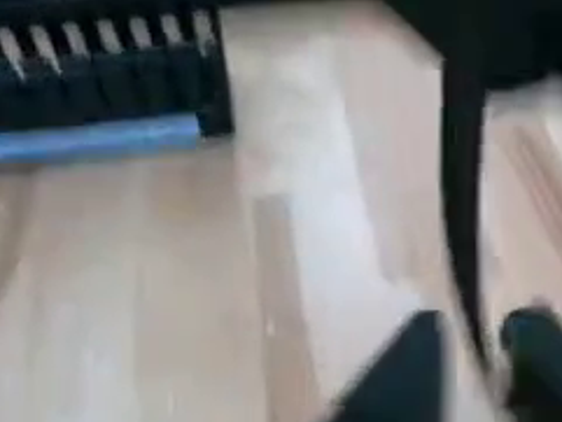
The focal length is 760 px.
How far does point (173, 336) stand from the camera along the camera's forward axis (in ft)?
0.88

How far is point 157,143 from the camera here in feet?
1.16

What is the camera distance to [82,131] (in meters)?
0.35

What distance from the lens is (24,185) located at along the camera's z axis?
34.9cm

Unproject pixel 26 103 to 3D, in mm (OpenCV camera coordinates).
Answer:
(-105, -45, 341)

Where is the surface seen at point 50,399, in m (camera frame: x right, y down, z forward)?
(-0.072, 0.061, 0.255)

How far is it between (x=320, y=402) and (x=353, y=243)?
7.5 cm

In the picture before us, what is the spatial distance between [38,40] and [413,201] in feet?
0.61

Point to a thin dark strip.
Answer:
[465,194]

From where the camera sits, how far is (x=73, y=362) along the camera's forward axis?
0.27 m

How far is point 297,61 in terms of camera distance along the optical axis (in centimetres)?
41.0

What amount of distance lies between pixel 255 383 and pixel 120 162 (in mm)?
146

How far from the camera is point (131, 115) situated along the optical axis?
1.145 ft

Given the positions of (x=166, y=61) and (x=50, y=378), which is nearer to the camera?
(x=50, y=378)

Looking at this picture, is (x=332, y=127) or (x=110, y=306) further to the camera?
(x=332, y=127)

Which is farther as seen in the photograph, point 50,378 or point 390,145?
point 390,145

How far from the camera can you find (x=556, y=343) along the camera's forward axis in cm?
8.7
